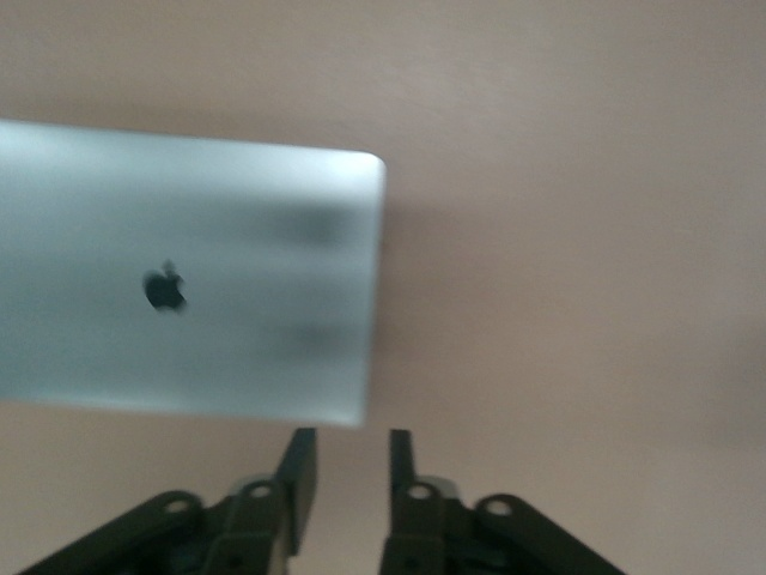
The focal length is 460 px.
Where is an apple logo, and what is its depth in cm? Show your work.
Position in the image: (160, 286)
Endpoints: (154, 270), (178, 310)
Size in the image = √((178 - 154)² + (310 - 270)²) = 47 px
Physical size ≈ 3.4 cm
Distance from the camera = focal length · physical size / size in the image = 460 · 3.4 / 47 = 33.3 cm
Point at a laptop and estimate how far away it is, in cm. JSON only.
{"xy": [184, 274], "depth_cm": 33.4}
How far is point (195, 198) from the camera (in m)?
0.316
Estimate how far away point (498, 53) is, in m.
0.302
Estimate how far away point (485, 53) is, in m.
0.302
